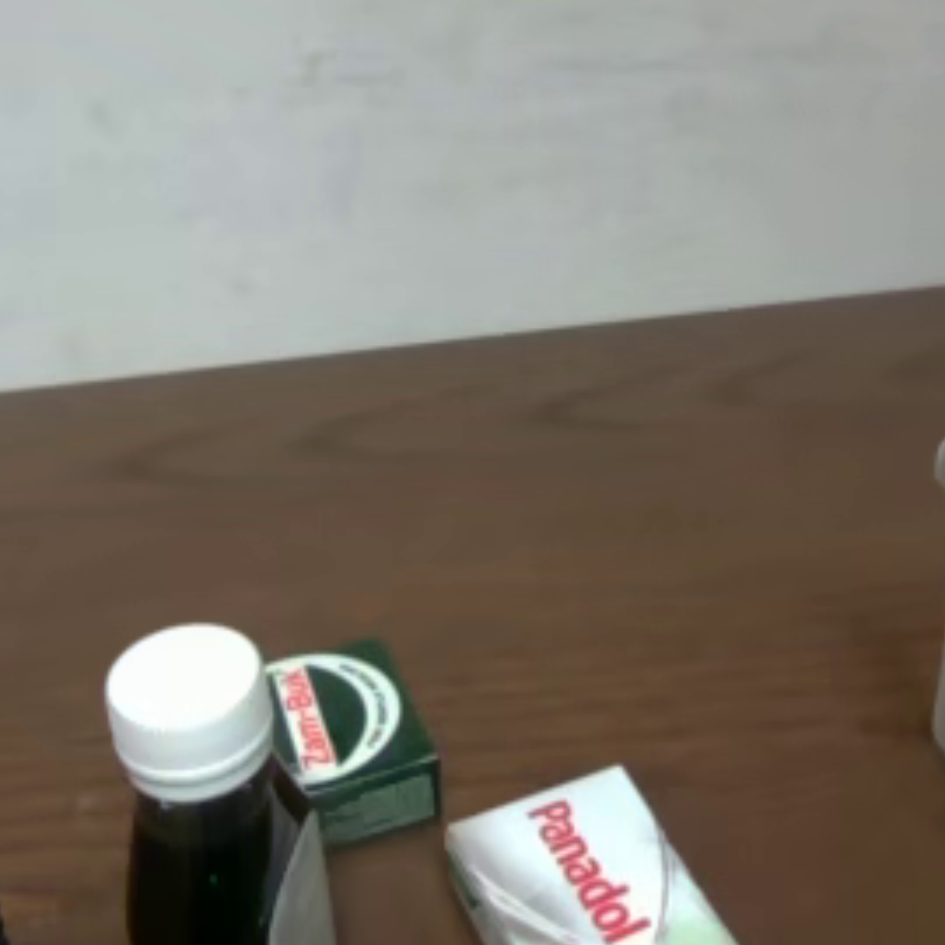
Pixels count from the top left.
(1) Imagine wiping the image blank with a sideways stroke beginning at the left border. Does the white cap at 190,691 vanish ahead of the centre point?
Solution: yes
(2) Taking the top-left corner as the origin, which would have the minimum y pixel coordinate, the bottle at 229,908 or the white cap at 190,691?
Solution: the white cap
